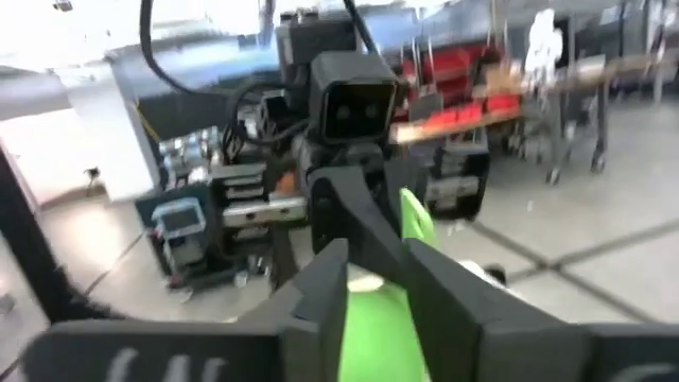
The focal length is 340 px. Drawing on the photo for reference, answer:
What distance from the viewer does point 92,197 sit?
15.791 ft

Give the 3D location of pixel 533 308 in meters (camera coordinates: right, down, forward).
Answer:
(0.035, 0.021, 0.062)

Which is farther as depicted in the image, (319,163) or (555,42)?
(555,42)

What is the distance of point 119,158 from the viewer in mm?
4741

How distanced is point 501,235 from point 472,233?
21.7cm

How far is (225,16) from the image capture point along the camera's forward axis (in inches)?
164.49

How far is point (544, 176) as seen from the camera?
3.565m

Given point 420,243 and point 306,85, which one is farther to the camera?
point 306,85

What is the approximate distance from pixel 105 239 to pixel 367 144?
5029 mm

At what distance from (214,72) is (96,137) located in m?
1.853

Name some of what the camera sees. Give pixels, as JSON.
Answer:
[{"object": "green cup", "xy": [373, 317]}]

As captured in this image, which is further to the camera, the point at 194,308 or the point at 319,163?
the point at 194,308

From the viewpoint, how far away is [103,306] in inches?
22.78

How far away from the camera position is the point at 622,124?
464.1 cm

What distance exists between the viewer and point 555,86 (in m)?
3.086

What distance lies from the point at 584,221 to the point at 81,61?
5.994 m

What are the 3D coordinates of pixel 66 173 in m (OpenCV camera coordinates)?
(-3.808, -0.277, 4.715)

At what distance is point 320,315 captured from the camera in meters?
0.060
